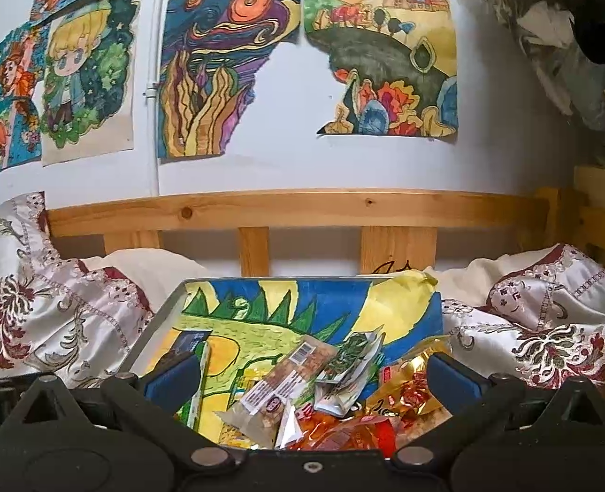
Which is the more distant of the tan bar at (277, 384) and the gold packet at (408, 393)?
tan bar
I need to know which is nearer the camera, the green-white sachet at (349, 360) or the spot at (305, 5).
green-white sachet at (349, 360)
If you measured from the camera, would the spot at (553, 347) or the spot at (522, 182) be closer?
spot at (553, 347)
